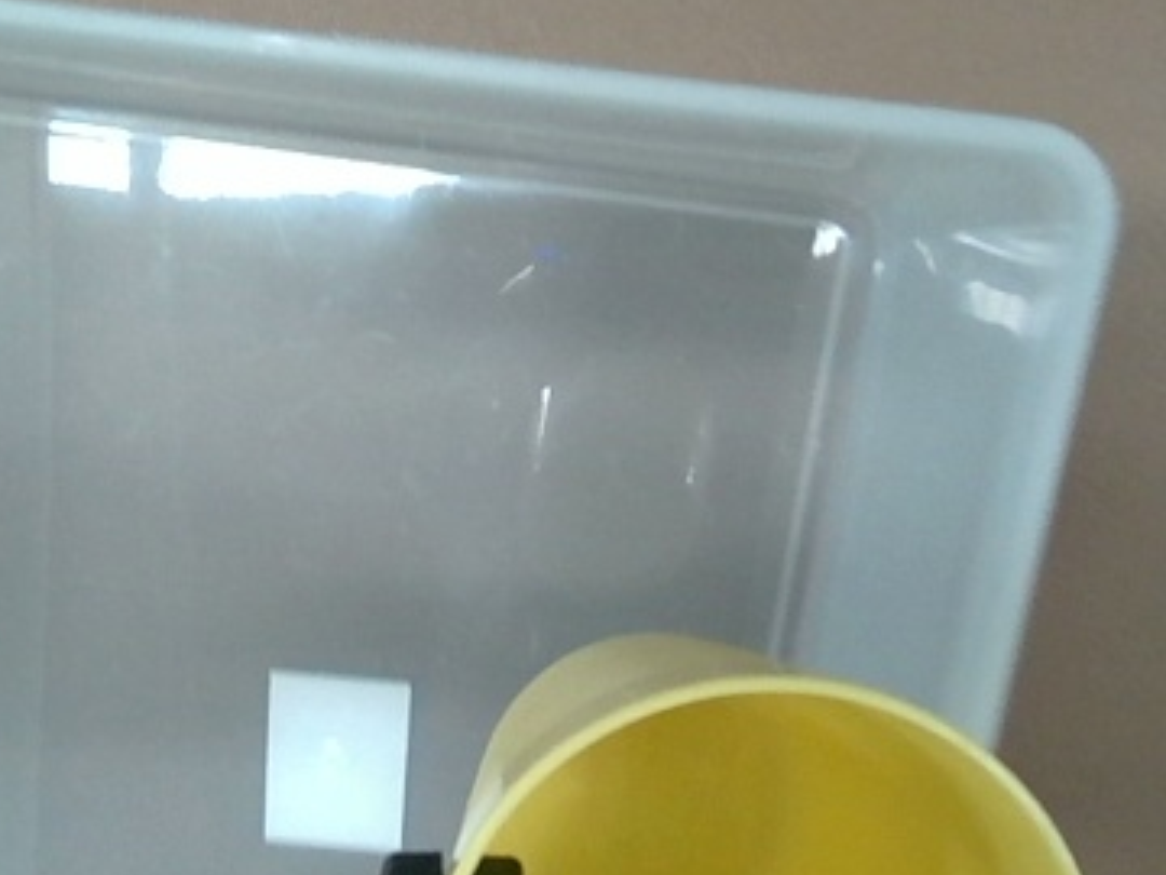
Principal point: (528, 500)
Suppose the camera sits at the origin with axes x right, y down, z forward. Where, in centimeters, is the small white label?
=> -4.8, 6.6, 31.7
